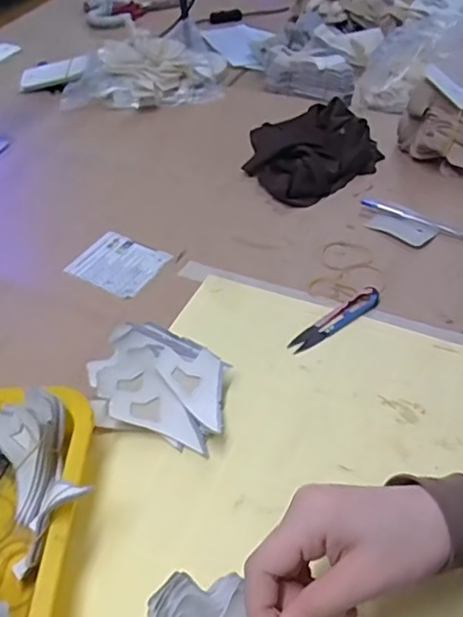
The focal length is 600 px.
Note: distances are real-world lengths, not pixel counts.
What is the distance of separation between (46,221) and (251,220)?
241 mm

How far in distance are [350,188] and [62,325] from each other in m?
0.35

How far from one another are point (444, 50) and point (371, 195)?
1.110 feet

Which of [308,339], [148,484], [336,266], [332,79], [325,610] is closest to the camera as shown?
[325,610]

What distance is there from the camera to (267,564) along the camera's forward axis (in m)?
0.30

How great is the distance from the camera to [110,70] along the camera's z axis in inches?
34.24

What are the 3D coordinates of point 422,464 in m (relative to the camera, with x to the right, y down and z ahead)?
(0.142, 0.117, 0.440)

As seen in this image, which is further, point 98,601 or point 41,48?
point 41,48

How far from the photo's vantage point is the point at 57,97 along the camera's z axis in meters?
0.86

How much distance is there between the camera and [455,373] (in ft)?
1.62

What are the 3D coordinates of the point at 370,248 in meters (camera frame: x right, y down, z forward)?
(0.141, -0.061, 0.604)

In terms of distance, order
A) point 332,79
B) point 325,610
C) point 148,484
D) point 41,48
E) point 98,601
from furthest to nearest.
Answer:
point 41,48
point 332,79
point 148,484
point 98,601
point 325,610

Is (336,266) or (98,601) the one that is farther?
(336,266)

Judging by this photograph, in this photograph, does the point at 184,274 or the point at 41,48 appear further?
the point at 41,48

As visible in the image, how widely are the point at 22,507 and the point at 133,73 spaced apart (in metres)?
0.63

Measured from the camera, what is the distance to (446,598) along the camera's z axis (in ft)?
1.21

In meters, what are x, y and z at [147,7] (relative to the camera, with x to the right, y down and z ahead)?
(-0.157, -0.566, 1.141)

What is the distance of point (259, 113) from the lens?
753 millimetres

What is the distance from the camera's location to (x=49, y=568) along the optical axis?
14.72 inches

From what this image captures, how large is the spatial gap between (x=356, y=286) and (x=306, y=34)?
580 millimetres

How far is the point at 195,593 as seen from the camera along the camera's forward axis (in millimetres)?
296

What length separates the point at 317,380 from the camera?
19.61 inches

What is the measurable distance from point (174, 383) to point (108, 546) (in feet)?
0.41
